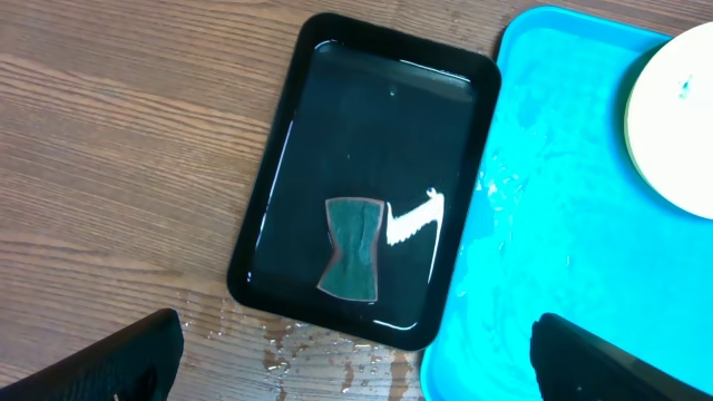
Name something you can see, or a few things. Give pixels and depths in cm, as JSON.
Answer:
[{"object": "black tray", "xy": [259, 212], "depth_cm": 33.4}]

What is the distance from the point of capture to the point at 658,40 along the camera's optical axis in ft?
1.18

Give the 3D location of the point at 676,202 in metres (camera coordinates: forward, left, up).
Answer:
(0.340, -0.303, -0.001)

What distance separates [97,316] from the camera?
13.28 inches

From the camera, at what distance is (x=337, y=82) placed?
355 millimetres

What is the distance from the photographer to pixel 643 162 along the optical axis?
1.119 feet

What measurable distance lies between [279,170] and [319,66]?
11.1cm

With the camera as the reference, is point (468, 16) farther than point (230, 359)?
Yes

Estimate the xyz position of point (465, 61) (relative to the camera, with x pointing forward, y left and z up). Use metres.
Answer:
(0.336, -0.099, 0.130)

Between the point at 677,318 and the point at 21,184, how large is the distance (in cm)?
64.5

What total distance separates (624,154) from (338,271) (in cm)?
30.6

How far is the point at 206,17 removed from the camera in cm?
36.1

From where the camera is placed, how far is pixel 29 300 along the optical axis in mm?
337

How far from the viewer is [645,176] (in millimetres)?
340

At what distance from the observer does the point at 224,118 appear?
354 mm

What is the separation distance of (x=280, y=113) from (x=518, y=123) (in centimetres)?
23.1
